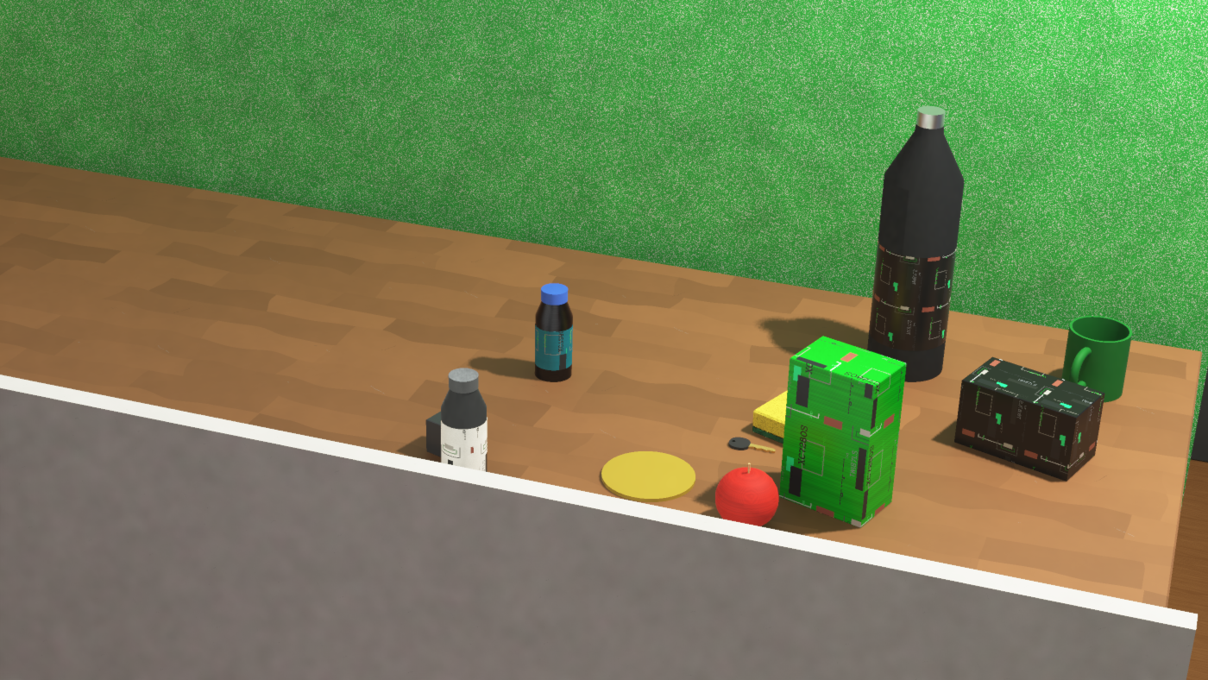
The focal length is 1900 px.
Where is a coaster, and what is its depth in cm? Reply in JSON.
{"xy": [648, 476], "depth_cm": 195.1}
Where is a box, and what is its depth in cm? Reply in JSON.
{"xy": [841, 430], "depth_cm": 185.0}
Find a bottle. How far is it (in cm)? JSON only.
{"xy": [463, 422], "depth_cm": 188.7}
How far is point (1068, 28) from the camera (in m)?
2.19
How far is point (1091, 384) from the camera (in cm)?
212.3
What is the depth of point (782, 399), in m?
2.06
